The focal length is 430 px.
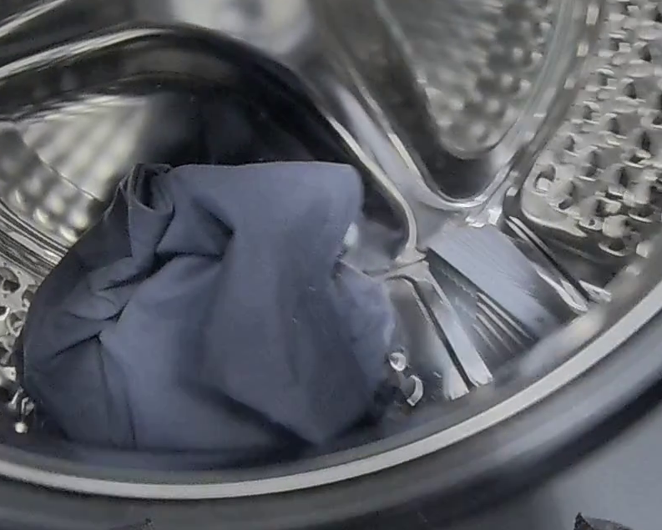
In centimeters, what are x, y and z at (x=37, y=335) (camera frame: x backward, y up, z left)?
(-22.0, -3.7, 16.9)

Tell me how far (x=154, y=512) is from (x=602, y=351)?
0.156 metres

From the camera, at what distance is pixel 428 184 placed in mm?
338

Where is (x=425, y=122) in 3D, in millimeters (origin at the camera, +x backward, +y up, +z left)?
(-305, 105, -67)

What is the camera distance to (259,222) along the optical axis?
0.604ft

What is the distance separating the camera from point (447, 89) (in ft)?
0.975

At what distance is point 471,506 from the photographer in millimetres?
120

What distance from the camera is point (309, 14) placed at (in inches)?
9.36

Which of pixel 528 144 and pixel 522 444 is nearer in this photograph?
pixel 522 444

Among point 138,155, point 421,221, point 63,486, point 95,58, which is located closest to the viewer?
point 63,486

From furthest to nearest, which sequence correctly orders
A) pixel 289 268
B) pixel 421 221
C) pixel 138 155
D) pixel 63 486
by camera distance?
pixel 421 221
pixel 138 155
pixel 289 268
pixel 63 486

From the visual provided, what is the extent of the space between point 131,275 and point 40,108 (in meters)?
0.140

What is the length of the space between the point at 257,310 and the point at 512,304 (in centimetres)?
15.9

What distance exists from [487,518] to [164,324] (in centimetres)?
16.9

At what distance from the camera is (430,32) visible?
26.7 centimetres

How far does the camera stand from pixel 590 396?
11.8cm

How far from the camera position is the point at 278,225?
18.5 cm

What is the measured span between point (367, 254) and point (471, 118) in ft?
0.443

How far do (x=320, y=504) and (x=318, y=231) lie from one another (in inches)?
4.54

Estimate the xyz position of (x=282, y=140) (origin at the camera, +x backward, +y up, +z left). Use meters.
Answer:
(-0.298, 0.087, 0.034)

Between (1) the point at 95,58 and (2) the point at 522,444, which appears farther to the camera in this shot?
(1) the point at 95,58

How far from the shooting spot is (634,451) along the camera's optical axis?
0.328ft

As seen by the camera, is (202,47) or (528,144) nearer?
(202,47)
